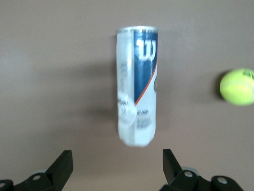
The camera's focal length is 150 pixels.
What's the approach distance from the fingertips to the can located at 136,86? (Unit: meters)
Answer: 0.110 meters
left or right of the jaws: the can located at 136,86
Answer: right
